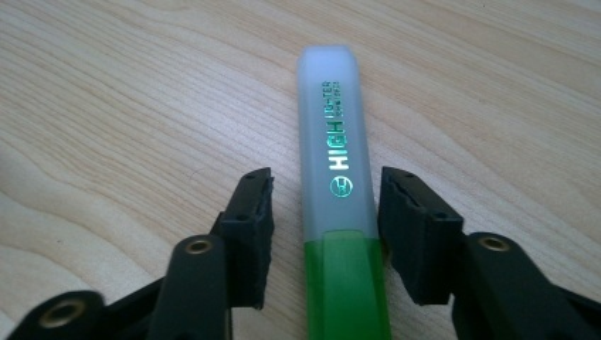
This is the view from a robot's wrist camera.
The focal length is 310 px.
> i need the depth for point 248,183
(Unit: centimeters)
About 8.5 cm from the camera.
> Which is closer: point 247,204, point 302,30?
I'd say point 247,204.
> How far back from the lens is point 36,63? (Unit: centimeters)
It's roughly 14.2 cm from the lens.
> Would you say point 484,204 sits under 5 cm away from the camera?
no
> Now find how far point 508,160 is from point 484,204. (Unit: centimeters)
Roughly 2.3 cm.
